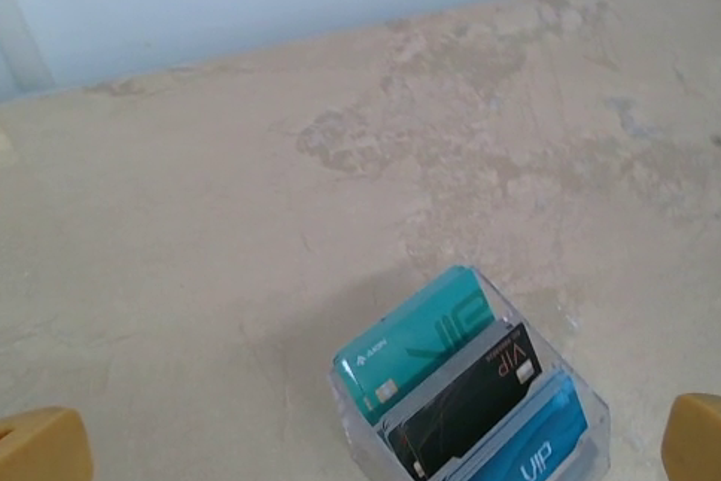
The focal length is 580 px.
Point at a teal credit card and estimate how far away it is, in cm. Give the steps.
Location: (405, 347)
Endpoints: (350, 392), (478, 283)
Apparent size = sqrt((478 - 350)**2 + (392 - 283)**2) = 168 px
Actual size ~ 9.0 cm
Depth = focal length * actual size / apparent size = 580 * 9.0 / 168 = 31.1 cm
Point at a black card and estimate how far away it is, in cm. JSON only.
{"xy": [458, 417], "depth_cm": 27.9}
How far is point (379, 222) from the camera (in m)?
0.42
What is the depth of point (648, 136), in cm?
48.9
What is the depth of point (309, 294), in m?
0.38
